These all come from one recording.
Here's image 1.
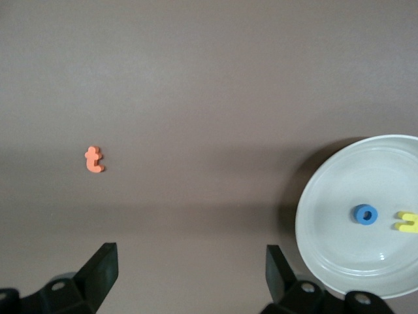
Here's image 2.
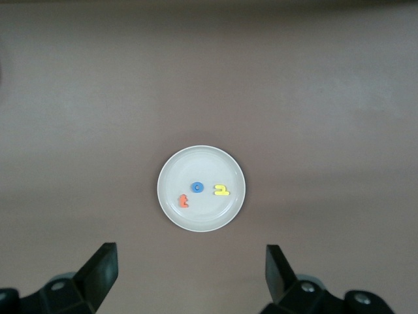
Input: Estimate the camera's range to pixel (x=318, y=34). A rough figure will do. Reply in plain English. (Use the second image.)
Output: Along the camera's viewing axis, pixel (x=318, y=34) is 22 inches out.
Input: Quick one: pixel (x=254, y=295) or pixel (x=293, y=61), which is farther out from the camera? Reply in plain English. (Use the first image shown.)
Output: Of the two, pixel (x=293, y=61) and pixel (x=254, y=295), the farther is pixel (x=254, y=295).
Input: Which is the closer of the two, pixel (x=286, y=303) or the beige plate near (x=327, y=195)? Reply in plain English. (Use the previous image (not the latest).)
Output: Of pixel (x=286, y=303) and the beige plate near (x=327, y=195), the one in front from the camera's view is pixel (x=286, y=303).
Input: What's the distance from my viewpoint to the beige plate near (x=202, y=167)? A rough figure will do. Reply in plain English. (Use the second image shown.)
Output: The beige plate near (x=202, y=167) lies at roughly 23 inches from the camera.
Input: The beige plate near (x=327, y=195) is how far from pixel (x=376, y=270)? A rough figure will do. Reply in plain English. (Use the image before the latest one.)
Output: The Euclidean distance from pixel (x=376, y=270) to the beige plate near (x=327, y=195) measures 5 inches.
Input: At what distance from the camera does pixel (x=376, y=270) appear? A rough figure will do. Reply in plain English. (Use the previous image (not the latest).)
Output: The depth at pixel (x=376, y=270) is 12 inches.
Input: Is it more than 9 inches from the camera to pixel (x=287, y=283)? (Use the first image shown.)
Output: No
